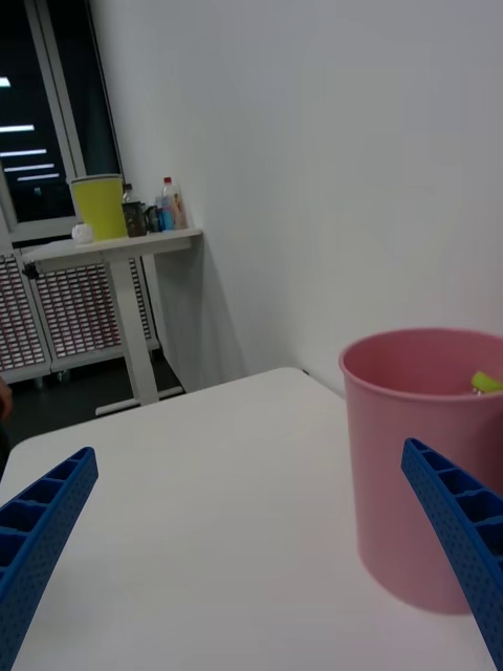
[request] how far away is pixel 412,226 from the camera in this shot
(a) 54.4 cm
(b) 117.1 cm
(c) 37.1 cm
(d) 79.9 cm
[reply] (a) 54.4 cm
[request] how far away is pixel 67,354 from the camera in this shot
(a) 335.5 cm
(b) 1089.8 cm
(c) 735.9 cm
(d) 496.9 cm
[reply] (a) 335.5 cm
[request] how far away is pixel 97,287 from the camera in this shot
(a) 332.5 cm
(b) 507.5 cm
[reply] (a) 332.5 cm
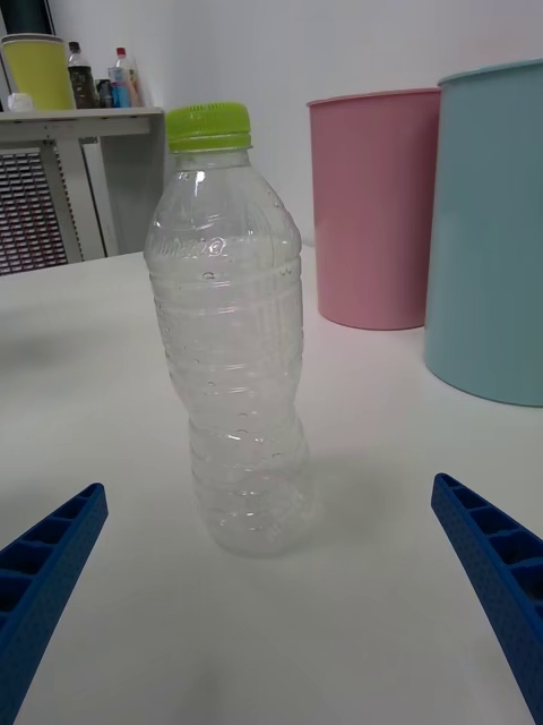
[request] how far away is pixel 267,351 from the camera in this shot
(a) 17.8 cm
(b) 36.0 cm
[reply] (a) 17.8 cm
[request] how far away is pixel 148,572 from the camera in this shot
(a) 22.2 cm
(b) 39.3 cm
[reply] (a) 22.2 cm
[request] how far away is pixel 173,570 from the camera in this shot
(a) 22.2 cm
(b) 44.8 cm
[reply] (a) 22.2 cm
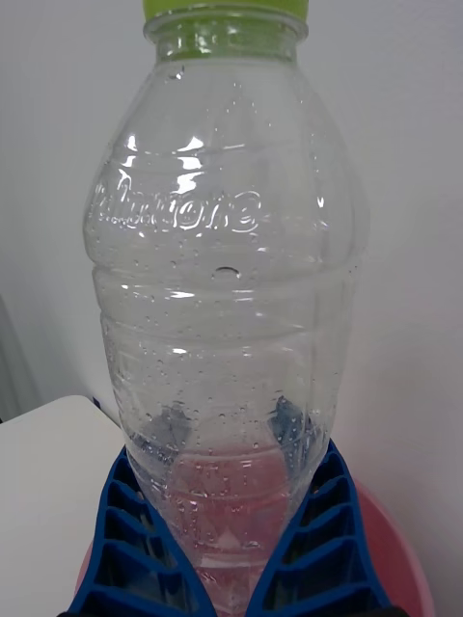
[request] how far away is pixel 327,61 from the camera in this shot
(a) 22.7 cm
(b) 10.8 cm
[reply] (a) 22.7 cm
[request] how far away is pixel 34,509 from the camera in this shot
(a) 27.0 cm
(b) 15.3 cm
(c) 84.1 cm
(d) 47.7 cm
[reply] (d) 47.7 cm
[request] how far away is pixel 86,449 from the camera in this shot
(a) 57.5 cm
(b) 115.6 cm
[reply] (a) 57.5 cm
